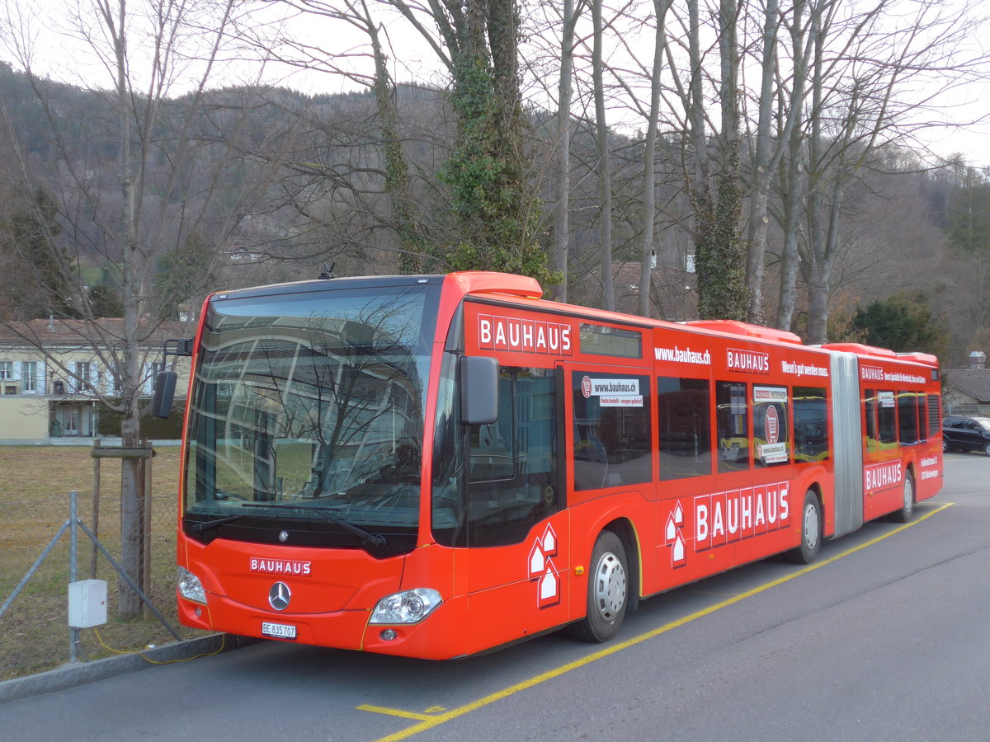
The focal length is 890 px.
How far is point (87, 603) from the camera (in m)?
6.57
